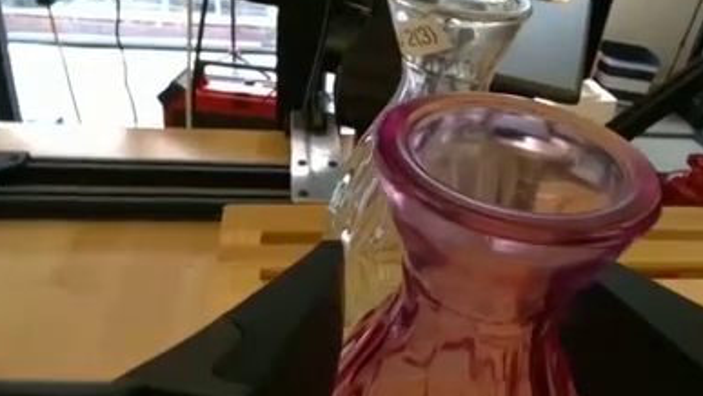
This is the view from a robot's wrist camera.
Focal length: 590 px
How far does point (138, 257) lie from the point of view of this shot? about 472 mm
I want the one farther from the camera, point (118, 249) or point (169, 324). point (118, 249)
How far from the camera would you say point (244, 220) is? about 251 mm
Which is nearest the camera out of point (271, 355) and point (148, 206)? point (271, 355)
Find the real distance, not the image one, between point (169, 324) and point (244, 220). about 198 mm
Distance of point (97, 347) from the lens? about 394 mm
